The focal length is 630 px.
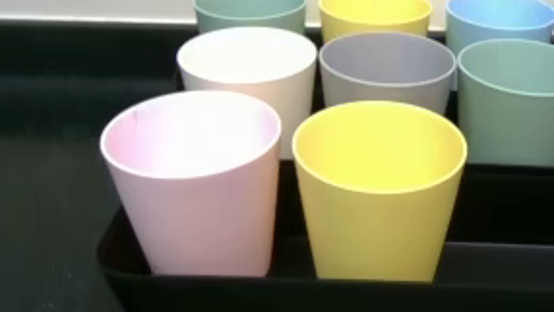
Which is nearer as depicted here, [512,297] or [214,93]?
[512,297]

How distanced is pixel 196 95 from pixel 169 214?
0.067 m

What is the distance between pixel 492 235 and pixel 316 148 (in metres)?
0.123

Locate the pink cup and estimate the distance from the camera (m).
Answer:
(192, 185), 0.257 m

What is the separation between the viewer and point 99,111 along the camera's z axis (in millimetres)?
493

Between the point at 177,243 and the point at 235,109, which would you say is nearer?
the point at 177,243

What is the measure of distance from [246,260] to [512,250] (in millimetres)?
147

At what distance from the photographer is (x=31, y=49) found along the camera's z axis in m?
0.519

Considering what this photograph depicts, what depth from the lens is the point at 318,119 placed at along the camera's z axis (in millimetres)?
285

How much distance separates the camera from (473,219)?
0.333 metres

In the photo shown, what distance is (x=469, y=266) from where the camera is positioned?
32.4 centimetres

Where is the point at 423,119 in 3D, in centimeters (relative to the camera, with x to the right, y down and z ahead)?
(6.7, -1.7, 28.2)

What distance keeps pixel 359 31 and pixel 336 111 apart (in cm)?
9.8

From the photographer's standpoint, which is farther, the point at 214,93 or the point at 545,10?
the point at 545,10

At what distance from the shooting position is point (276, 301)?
0.899ft

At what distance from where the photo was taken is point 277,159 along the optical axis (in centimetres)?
28.3

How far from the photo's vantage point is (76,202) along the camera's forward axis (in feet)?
1.301

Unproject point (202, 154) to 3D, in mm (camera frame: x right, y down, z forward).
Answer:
(-35, -1, 317)
